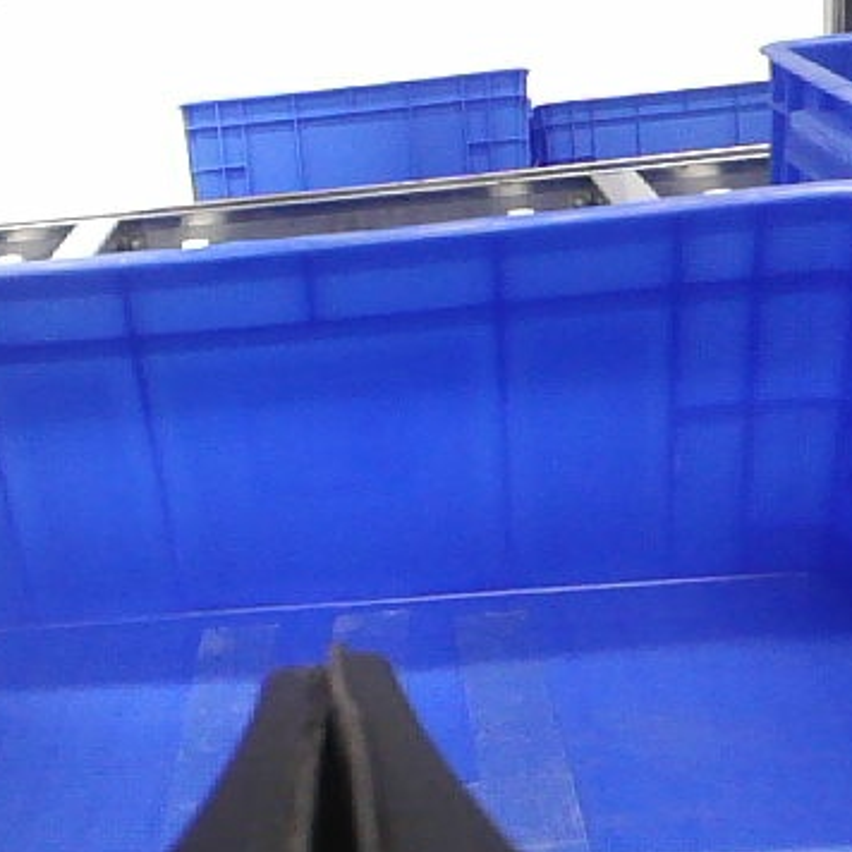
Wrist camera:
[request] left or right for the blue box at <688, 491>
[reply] Right
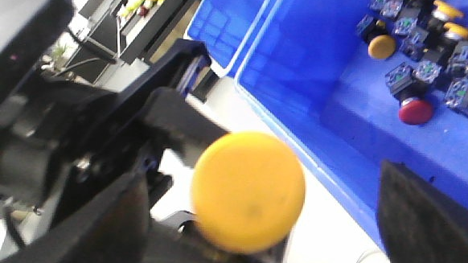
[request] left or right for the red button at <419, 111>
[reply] Right
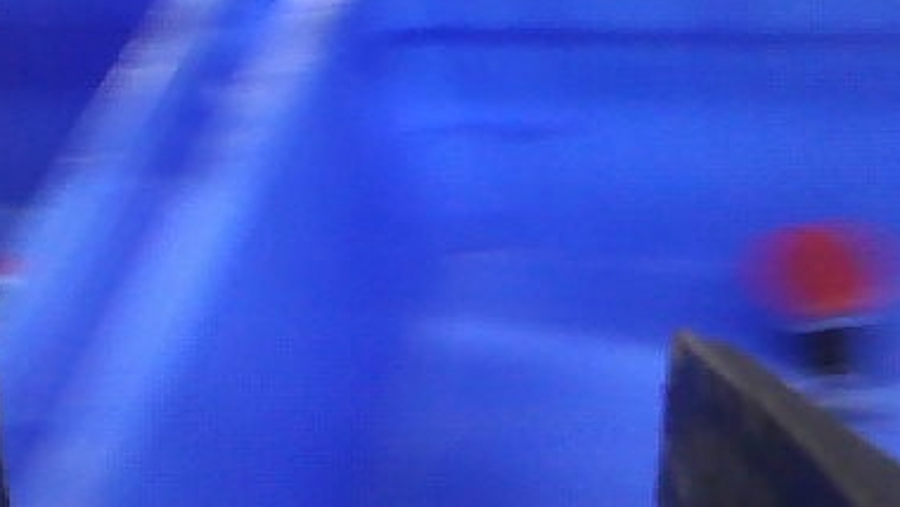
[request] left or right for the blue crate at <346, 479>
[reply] Right
